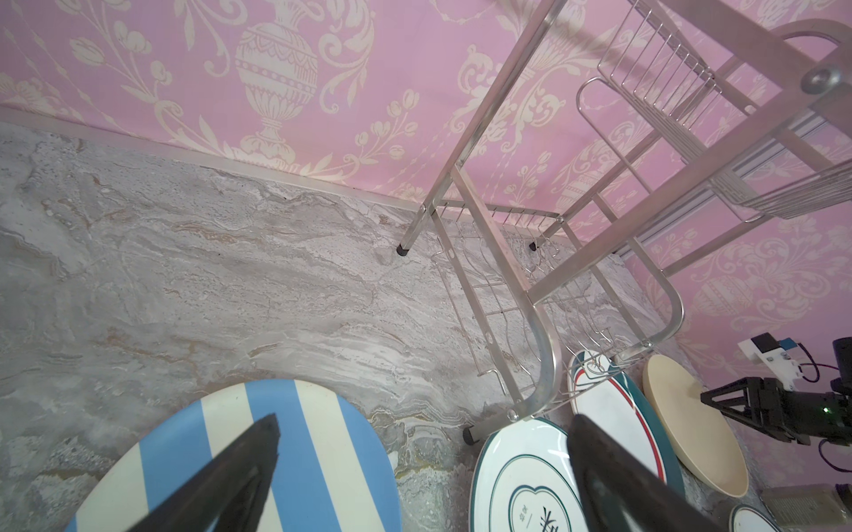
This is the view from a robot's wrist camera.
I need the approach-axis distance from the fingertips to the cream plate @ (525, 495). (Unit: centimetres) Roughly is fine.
11 cm forward.

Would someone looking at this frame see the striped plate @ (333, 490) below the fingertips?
Yes.

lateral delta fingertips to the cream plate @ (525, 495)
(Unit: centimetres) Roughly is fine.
Looks like 11 cm to the right.

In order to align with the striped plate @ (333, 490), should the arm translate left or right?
Pretty sure it's left.

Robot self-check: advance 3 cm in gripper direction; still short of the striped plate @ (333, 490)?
Yes

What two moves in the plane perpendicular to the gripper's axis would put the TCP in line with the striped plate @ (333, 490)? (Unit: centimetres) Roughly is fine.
Shift 7 cm to the left and 17 cm down.

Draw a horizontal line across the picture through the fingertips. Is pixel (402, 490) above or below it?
Pixel (402, 490) appears below the fingertips in the picture.

